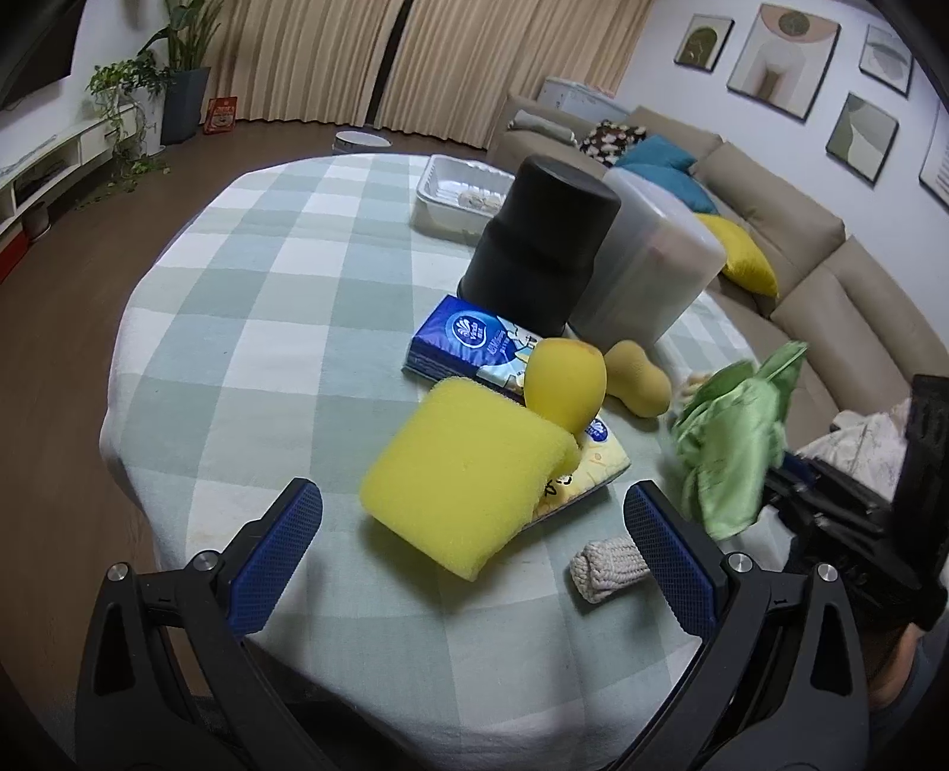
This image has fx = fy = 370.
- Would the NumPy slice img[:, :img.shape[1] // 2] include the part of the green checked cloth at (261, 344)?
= yes
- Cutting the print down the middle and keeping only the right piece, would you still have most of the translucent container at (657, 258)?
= yes
